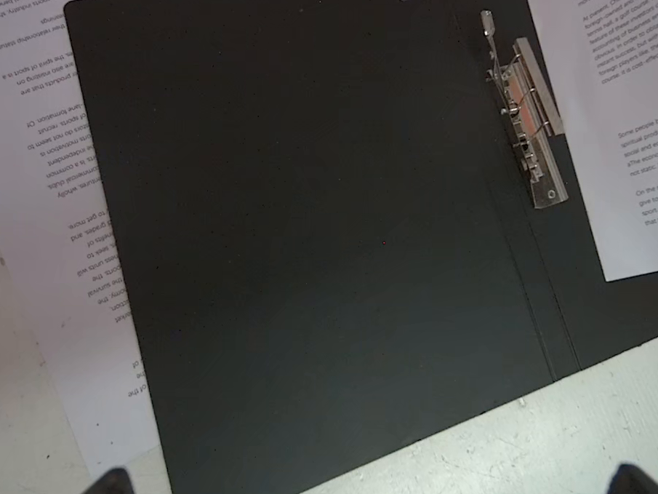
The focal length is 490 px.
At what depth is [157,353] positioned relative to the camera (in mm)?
287

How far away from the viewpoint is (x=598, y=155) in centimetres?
33.1

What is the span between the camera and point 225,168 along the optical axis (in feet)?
1.01

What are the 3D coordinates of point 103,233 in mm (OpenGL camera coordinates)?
(-130, 8, -296)

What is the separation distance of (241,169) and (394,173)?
0.325ft

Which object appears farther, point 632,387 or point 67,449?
point 632,387

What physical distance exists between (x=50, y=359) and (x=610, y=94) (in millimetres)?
382

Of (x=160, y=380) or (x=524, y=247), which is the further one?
(x=524, y=247)

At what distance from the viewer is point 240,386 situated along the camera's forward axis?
11.38 inches

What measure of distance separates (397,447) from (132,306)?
172 mm

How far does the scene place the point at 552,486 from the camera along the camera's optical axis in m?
0.30

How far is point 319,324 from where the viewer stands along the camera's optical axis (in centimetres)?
30.0

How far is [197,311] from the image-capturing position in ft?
0.96

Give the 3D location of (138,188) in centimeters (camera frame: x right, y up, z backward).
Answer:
(-11.3, 3.4, -30.2)

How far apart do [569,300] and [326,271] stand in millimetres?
165

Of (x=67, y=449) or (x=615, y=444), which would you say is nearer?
(x=67, y=449)

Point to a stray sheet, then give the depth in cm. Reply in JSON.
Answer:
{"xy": [26, 97], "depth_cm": 30.4}

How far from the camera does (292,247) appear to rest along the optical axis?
1.002 ft
